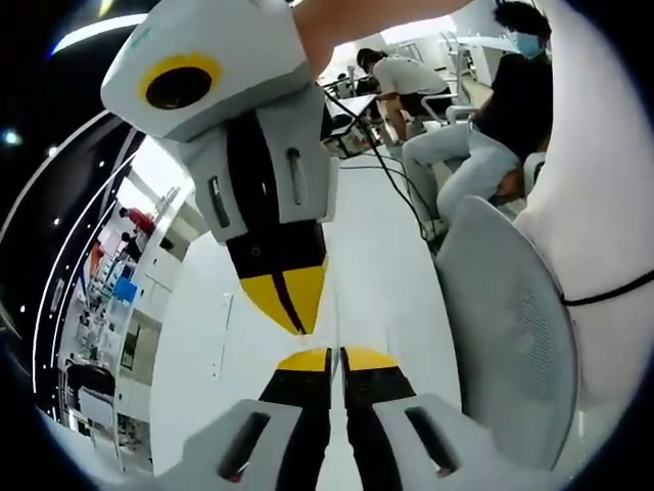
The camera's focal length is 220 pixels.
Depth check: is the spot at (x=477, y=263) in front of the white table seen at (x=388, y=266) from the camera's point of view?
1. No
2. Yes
2
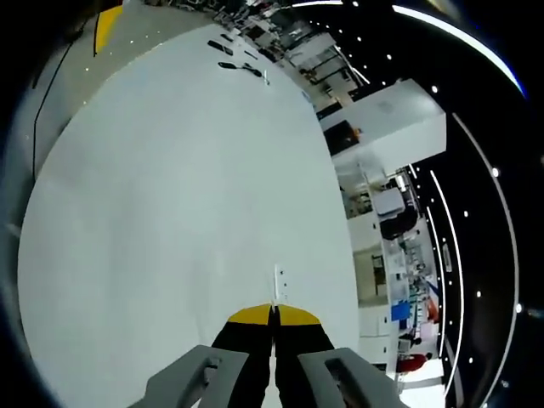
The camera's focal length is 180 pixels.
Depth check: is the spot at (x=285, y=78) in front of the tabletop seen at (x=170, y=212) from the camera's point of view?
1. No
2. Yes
1
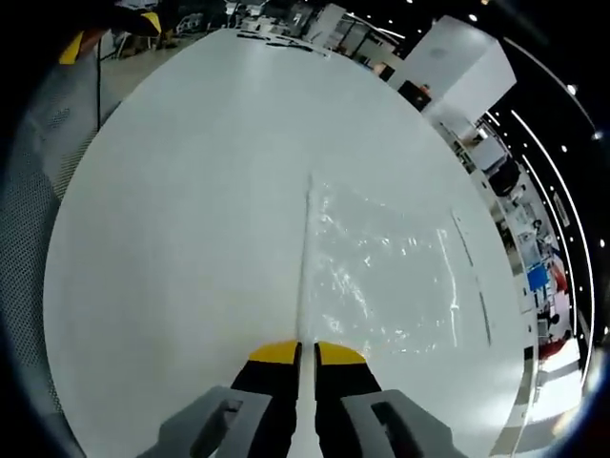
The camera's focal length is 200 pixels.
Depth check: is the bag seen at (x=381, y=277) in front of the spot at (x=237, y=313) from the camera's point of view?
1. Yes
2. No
2
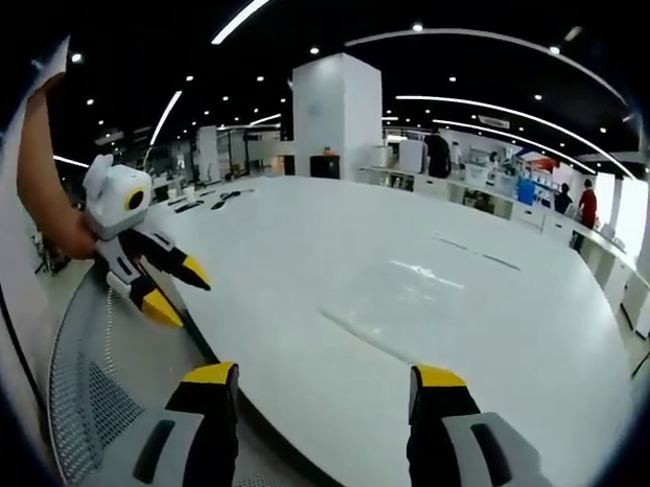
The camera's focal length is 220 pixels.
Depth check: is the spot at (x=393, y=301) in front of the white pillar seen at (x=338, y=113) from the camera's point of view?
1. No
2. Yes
2
